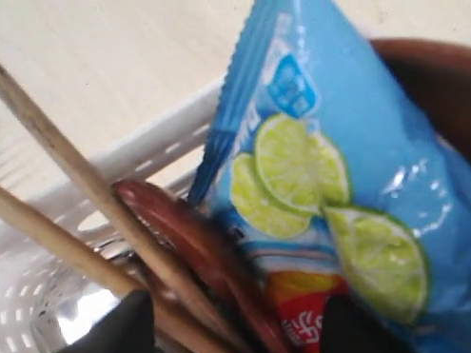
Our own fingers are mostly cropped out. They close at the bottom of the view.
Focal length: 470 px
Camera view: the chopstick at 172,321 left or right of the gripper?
Confirmed: left.
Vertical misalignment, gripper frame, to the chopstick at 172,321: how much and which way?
8 mm up.
